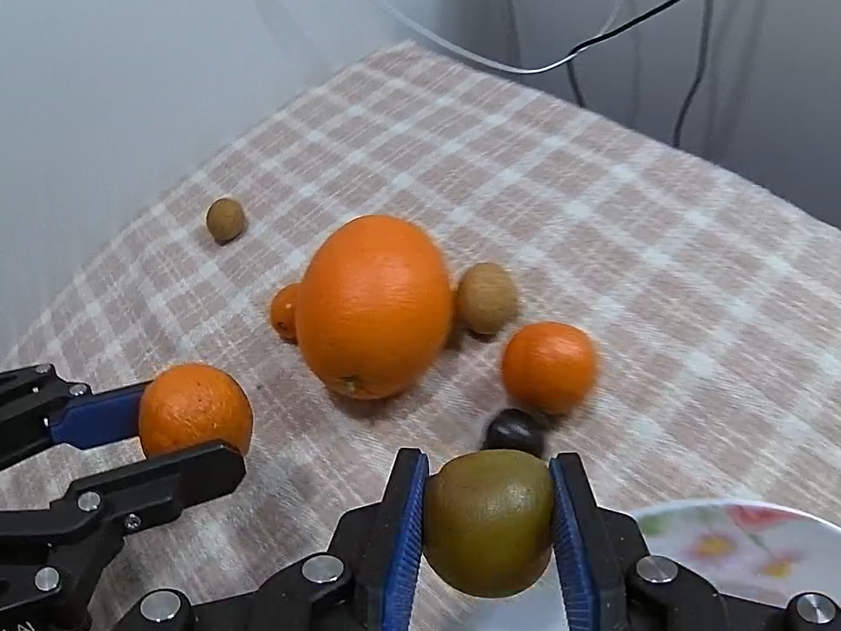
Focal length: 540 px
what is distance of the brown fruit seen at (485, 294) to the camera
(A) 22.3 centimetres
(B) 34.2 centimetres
A
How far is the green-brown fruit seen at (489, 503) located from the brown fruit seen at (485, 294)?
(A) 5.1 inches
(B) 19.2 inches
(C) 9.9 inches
A
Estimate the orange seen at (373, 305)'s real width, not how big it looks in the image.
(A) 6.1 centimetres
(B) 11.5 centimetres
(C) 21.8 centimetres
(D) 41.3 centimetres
A
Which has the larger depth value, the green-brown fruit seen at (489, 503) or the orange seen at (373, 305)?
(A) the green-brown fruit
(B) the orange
B
